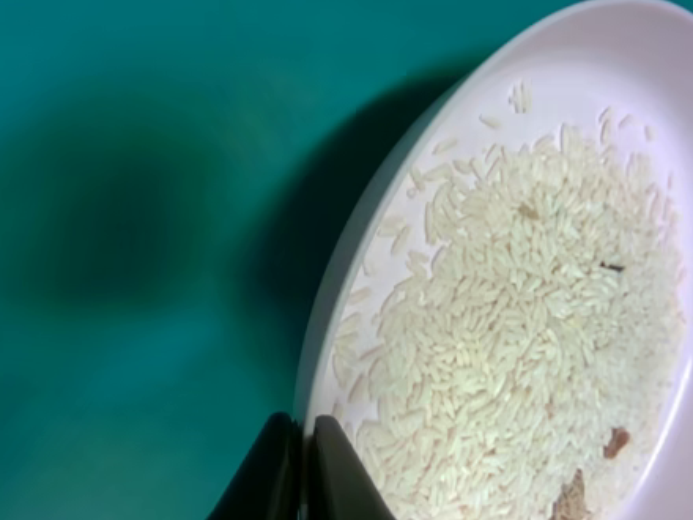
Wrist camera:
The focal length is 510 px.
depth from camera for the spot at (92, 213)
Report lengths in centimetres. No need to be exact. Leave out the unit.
12
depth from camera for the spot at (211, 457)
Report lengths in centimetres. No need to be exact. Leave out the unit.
14
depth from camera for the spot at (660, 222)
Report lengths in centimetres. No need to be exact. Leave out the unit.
16
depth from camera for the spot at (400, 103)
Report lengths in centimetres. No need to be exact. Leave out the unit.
15
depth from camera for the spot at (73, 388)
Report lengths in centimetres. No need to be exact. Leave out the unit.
13
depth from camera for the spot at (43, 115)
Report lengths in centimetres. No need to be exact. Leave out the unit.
12
